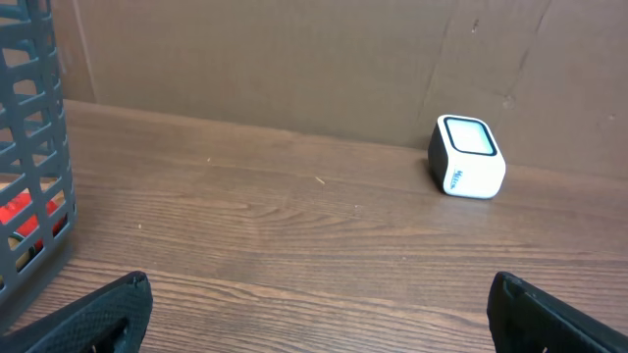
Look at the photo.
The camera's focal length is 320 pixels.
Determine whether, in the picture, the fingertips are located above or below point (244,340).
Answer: above
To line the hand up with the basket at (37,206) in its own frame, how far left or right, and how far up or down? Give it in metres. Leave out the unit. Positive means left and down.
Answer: (0.192, 0.042)
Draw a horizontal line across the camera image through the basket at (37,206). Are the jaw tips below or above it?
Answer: below
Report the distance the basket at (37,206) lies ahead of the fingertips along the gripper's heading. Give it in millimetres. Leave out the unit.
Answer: 116
